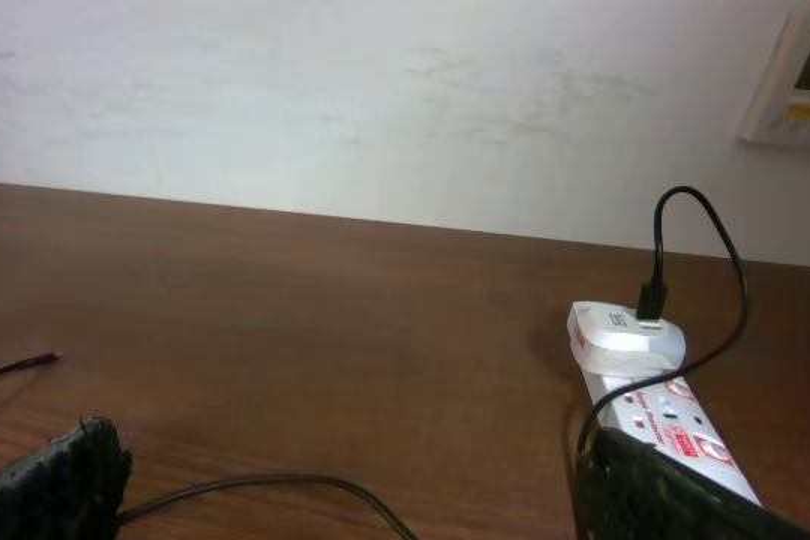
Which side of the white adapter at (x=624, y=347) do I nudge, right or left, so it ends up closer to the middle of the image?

Right

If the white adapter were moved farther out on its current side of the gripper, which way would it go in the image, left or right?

Right

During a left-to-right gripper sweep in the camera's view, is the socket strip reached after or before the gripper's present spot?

After

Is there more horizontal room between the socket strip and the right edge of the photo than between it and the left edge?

No

